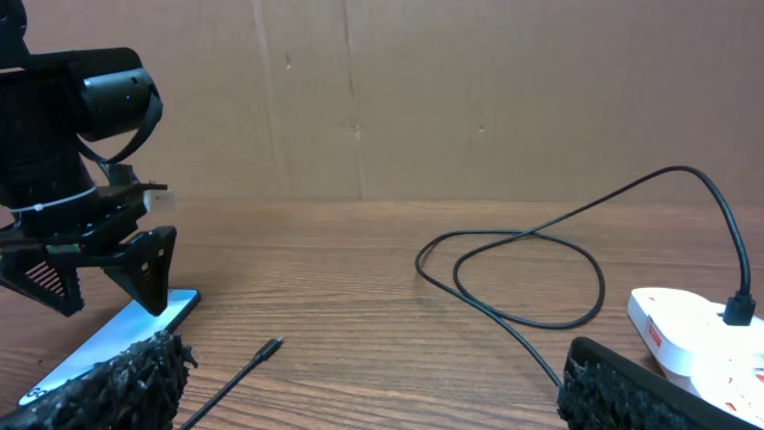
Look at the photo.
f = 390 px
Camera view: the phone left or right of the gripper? Left
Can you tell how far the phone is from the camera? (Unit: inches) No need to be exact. 15 inches
